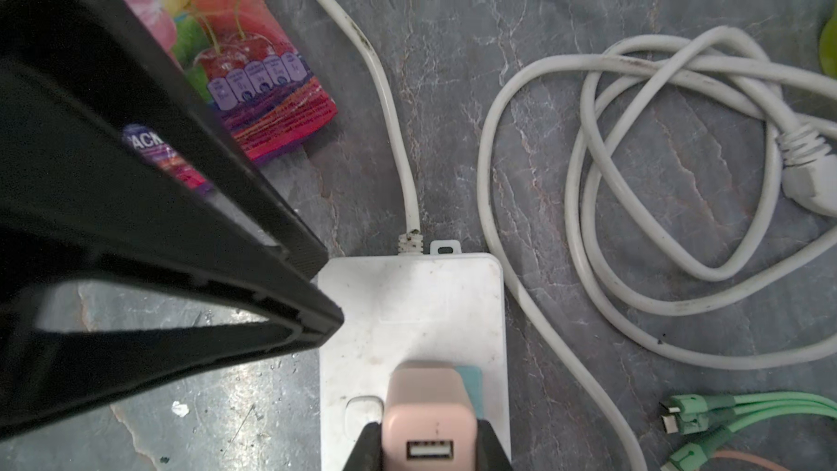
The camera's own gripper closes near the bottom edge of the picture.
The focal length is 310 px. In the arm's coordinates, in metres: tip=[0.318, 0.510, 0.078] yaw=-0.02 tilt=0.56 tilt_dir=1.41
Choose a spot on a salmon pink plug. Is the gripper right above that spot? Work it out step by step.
Salmon pink plug: at (427, 405)
Going straight down, the gripper lands at: (431, 448)
Gap right in the image ≈ -0.003 m
Gap up in the image ≈ 0.016 m
Image right, in the arm's axes = (cos(yaw), sin(yaw)) = (cos(-0.02), sin(-0.02)) = (1.000, -0.020)
Image up, in the arm's axes = (-sin(yaw), cos(yaw)) = (0.020, 1.000)
Move = gap right × image right + gap up × image up = -0.003 × (1.000, -0.020) + 0.016 × (0.020, 1.000) = (-0.003, 0.016) m
Goal = tip + move = (0.318, 0.510) + (-0.003, 0.016) = (0.315, 0.526) m
Length of the move = √((-0.003)² + 0.016²) = 0.016 m
Lined up (within 0.02 m)? 0.016 < 0.02, so yes
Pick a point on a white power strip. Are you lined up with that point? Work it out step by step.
White power strip: at (410, 300)
Going straight down, the gripper lands at: (431, 448)
Gap right in the image ≈ -0.007 m
Gap up in the image ≈ 0.042 m
Image right, in the arm's axes = (cos(yaw), sin(yaw)) = (cos(-0.02), sin(-0.02)) = (1.000, -0.020)
Image up, in the arm's axes = (-sin(yaw), cos(yaw)) = (0.020, 1.000)
Move = gap right × image right + gap up × image up = -0.007 × (1.000, -0.020) + 0.042 × (0.020, 1.000) = (-0.006, 0.042) m
Goal = tip + move = (0.318, 0.510) + (-0.006, 0.042) = (0.312, 0.552) m
Length of the move = √((-0.006)² + 0.042²) = 0.042 m
Lined up (within 0.02 m)? 0.042 ≥ 0.02, so no
